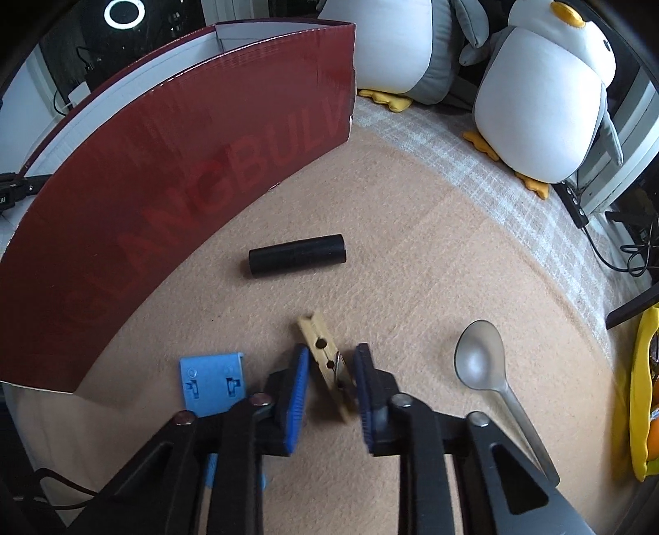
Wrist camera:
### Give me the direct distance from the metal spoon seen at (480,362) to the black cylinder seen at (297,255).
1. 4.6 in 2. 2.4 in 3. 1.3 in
1. 4.6 in

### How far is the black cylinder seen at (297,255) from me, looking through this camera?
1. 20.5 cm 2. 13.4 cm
2. 13.4 cm

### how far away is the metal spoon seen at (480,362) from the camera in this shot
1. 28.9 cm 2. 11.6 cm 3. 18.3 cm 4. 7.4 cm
2. 11.6 cm

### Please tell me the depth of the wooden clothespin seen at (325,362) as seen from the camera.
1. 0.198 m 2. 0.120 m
2. 0.120 m

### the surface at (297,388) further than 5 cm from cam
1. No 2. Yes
2. Yes

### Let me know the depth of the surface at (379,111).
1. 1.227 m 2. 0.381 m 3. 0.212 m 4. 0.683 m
3. 0.212 m

